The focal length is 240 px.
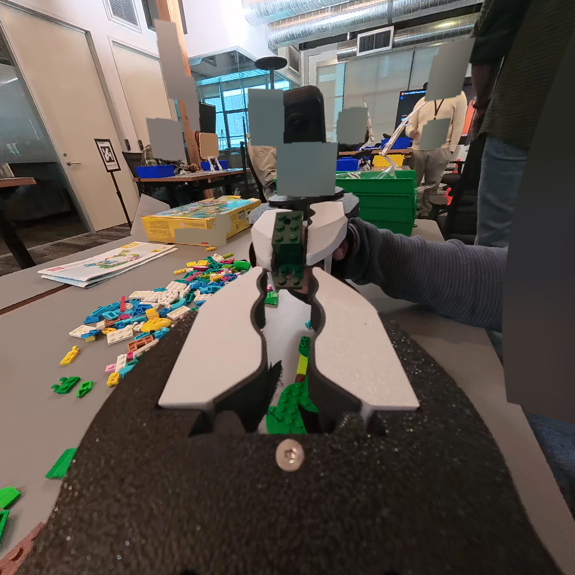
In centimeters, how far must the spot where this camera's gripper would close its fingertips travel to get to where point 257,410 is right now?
11.4

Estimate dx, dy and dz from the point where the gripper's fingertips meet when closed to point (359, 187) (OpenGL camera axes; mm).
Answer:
(137, 182, -319)

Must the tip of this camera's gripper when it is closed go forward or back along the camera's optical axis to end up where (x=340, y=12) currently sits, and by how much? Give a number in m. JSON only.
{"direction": "forward", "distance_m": 3.739}

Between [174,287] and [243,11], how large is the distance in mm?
5621

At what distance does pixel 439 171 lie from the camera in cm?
269.7

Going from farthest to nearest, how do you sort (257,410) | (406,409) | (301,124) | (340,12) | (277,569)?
(340,12) > (301,124) > (257,410) > (406,409) > (277,569)

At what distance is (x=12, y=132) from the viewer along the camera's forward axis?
2690 millimetres

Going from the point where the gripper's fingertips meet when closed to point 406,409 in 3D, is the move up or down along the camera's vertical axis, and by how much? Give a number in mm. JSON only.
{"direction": "down", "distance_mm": 41}

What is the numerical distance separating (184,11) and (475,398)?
5.793m

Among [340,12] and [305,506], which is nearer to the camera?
[305,506]

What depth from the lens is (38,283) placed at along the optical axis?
409mm

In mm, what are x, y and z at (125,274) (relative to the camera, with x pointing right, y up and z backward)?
(-288, 23, -429)

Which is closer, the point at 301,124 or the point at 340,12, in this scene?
the point at 301,124

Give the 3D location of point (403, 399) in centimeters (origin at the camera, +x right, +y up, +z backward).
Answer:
(3.1, -3.0, -6.4)

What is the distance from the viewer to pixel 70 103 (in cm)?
309.9

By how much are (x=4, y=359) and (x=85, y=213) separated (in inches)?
163.25

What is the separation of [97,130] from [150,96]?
121.0cm

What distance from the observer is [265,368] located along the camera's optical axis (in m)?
0.073

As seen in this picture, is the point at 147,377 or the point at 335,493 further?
the point at 147,377

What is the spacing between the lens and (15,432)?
18.0 cm

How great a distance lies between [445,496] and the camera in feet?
0.145

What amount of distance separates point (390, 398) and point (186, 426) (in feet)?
0.172

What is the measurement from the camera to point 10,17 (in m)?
2.537

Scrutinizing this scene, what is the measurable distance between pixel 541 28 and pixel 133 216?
4816 mm

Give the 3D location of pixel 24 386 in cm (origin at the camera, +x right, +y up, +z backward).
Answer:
(-23.8, -8.9, -21.8)

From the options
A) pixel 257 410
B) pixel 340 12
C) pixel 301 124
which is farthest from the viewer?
pixel 340 12

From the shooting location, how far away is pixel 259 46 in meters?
4.330
